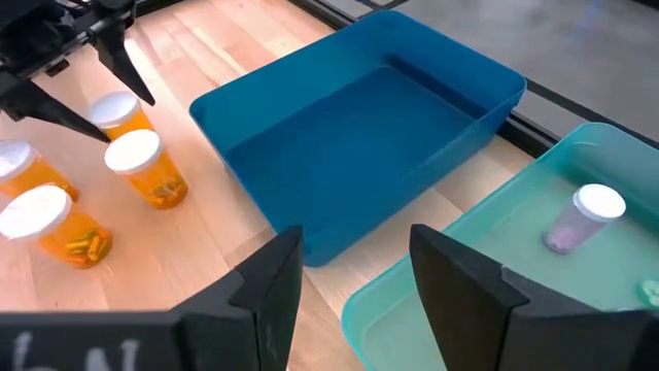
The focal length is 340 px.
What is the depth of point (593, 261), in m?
0.259
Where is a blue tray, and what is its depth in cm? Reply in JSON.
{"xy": [359, 134], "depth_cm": 35.6}
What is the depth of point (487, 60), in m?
0.310
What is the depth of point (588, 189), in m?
0.228
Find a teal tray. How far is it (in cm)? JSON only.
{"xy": [505, 270], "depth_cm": 7.4}
